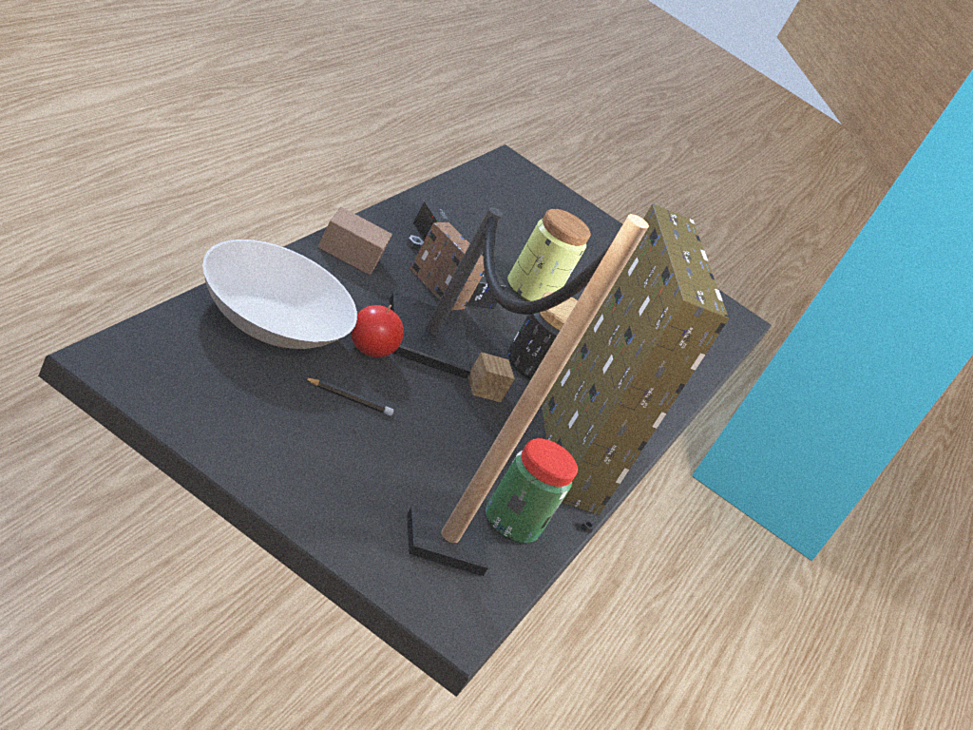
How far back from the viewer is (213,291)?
1.601 m

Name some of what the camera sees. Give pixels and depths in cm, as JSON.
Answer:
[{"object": "pencil", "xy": [352, 396], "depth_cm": 163.1}, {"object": "bowl", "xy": [277, 295], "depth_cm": 172.9}]

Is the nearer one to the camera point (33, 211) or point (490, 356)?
point (490, 356)

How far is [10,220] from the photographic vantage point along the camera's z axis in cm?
285.1

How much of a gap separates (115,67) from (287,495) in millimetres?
2359

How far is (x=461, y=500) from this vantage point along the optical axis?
1.471 metres

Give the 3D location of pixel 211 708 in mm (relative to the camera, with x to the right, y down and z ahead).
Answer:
(-394, 492, 2116)

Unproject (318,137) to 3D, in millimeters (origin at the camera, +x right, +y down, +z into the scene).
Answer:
(-425, -577, 3749)

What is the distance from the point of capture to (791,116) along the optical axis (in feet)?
19.032

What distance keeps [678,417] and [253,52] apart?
94.26 inches

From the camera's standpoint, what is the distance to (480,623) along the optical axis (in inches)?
56.51

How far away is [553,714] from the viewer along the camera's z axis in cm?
243.3

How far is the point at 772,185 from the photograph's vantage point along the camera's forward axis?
16.529ft

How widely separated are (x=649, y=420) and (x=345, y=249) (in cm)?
48.6

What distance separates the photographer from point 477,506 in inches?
57.76

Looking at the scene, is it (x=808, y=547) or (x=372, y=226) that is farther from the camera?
(x=808, y=547)

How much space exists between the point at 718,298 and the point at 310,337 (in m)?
0.465

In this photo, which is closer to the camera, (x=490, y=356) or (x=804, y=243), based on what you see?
(x=490, y=356)
